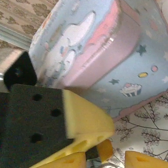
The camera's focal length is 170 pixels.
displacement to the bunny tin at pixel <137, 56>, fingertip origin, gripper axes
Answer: 0.019 meters right, 0.050 meters up and 0.031 meters forward in the hand's frame.
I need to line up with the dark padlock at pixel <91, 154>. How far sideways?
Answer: For the dark padlock at pixel <91, 154>: 0.008 meters left.
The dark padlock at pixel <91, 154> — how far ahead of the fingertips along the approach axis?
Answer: Looks like 0.009 meters.
